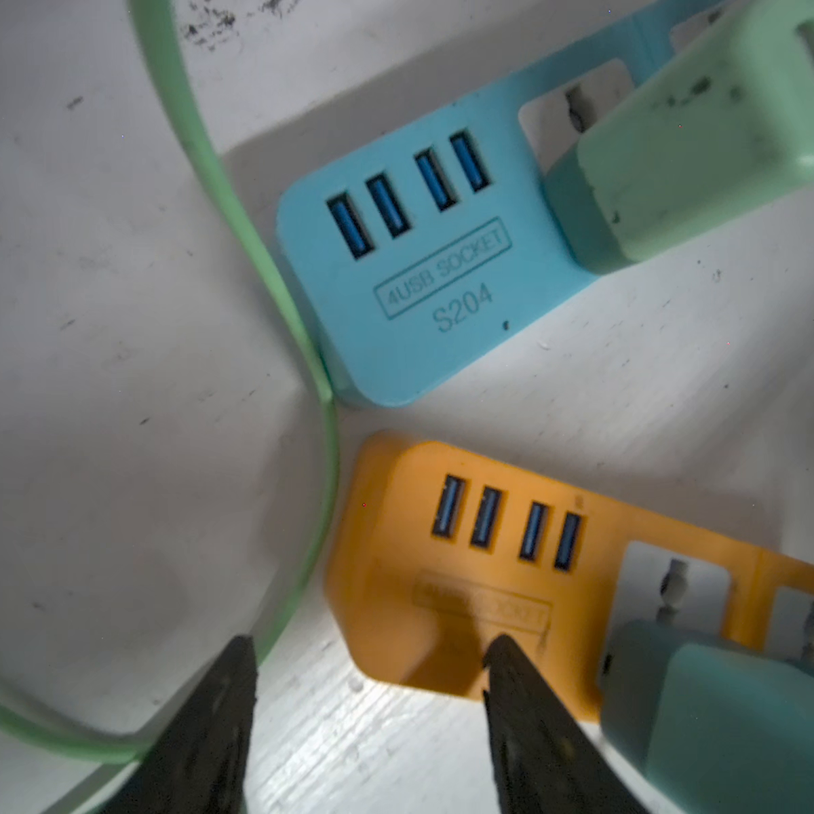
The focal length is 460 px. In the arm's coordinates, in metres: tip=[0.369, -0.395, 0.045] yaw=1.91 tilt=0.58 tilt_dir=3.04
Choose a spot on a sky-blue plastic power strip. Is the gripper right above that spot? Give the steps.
Sky-blue plastic power strip: at (396, 360)
Going straight down, the gripper lands at: (369, 656)
Error right in the picture ≈ 0.005 m
Error up in the picture ≈ 0.057 m
Picture right, in the arm's axes = (cos(yaw), sin(yaw)) = (cos(1.91), sin(1.91)) = (-0.333, 0.943)
Picture up, in the arm's axes = (-sin(yaw), cos(yaw)) = (-0.943, -0.333)
Move = error right × picture right + error up × picture up = 0.005 × (-0.333, 0.943) + 0.057 × (-0.943, -0.333) = (-0.055, -0.014) m
Target = tip + move = (0.369, -0.395) + (-0.055, -0.014) = (0.314, -0.409) m
Distance to move = √((-0.055)² + (-0.014)²) = 0.057 m
Lined up (within 0.02 m)? 0.057 ≥ 0.02, so no
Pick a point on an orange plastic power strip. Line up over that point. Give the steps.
Orange plastic power strip: at (389, 536)
Going straight down, the gripper lands at: (369, 656)
Error right in the picture ≈ 0.004 m
Error up in the picture ≈ 0.023 m
Picture right, in the arm's axes = (cos(yaw), sin(yaw)) = (cos(1.91), sin(1.91)) = (-0.333, 0.943)
Picture up, in the arm's axes = (-sin(yaw), cos(yaw)) = (-0.943, -0.333)
Move = error right × picture right + error up × picture up = 0.004 × (-0.333, 0.943) + 0.023 × (-0.943, -0.333) = (-0.023, -0.004) m
Target = tip + move = (0.369, -0.395) + (-0.023, -0.004) = (0.346, -0.399) m
Distance to move = √((-0.023)² + (-0.004)²) = 0.023 m
Lined up already (within 0.02 m)? 0.023 ≥ 0.02, so no
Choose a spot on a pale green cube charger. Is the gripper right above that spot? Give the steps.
Pale green cube charger: at (706, 161)
Going straight down, the gripper lands at: (369, 656)
Error right in the picture ≈ 0.045 m
Error up in the picture ≈ 0.084 m
Picture right, in the arm's axes = (cos(yaw), sin(yaw)) = (cos(1.91), sin(1.91)) = (-0.333, 0.943)
Picture up, in the arm's axes = (-sin(yaw), cos(yaw)) = (-0.943, -0.333)
Move = error right × picture right + error up × picture up = 0.045 × (-0.333, 0.943) + 0.084 × (-0.943, -0.333) = (-0.094, 0.014) m
Target = tip + move = (0.369, -0.395) + (-0.094, 0.014) = (0.275, -0.381) m
Distance to move = √((-0.094)² + 0.014²) = 0.095 m
Lined up (within 0.02 m)? 0.095 ≥ 0.02, so no
